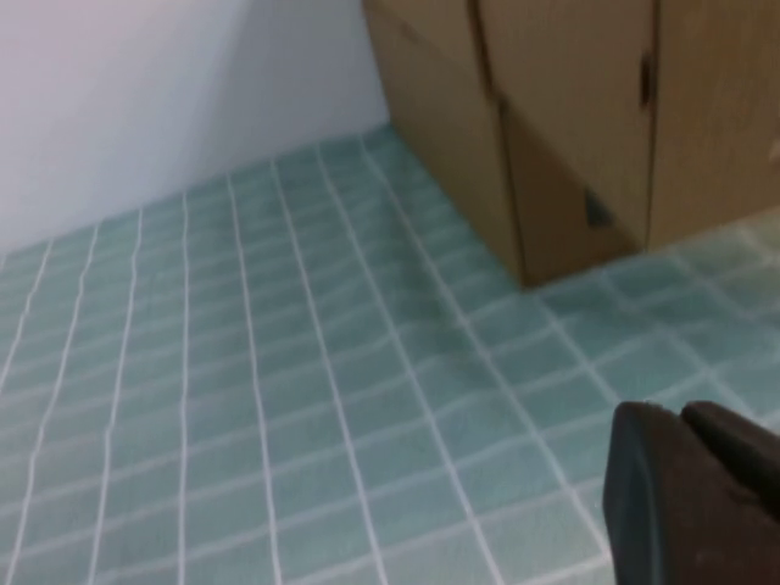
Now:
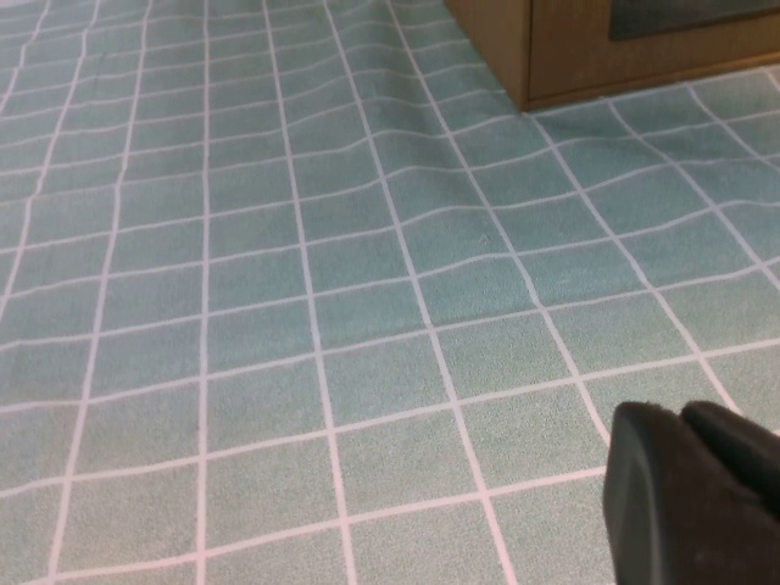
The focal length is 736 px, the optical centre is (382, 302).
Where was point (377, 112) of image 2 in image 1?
[397, 306]
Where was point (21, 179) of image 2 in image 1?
[96, 410]
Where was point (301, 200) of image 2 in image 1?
[343, 402]
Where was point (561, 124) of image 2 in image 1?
[561, 300]
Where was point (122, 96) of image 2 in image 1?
[174, 318]
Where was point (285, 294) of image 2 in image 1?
[340, 495]
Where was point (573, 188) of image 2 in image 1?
[579, 362]
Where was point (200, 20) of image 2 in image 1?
[232, 233]
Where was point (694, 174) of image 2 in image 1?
[685, 338]
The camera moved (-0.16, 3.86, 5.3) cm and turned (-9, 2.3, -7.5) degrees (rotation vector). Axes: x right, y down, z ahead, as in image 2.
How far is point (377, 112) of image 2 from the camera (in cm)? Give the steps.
Match in image 1: (397, 306)
Lens distortion: small
Corrected for the turn = (397, 306) rotated by (9, -2.3, 7.5) degrees = (374, 190)
Parallax in y = 190 - 112 = 78 px
Pixels from centre = 190 - 302 = -112 px
Depth = (focal length * move down - pixels from centre * move ahead) / parallax = (736 * 3.86 - (-112) * 5.3) / 78 = (2840.96 - (-593.6)) / 78 = 3434.56 / 78 = 44.0 cm
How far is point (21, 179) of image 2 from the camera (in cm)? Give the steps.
Match in image 1: (96, 410)
Lens distortion: small
Corrected for the turn = (96, 410) rotated by (9, -2.3, 7.5) degrees = (59, 254)
Parallax in y = 254 - 179 = 75 px
Pixels from centre = 254 - 302 = -48 px
Depth = (focal length * move down - pixels from centre * move ahead) / parallax = (736 * 3.86 - (-48) * 5.3) / 75 = (2840.96 - (-254.4)) / 75 = 3095.36 / 75 = 41.3 cm
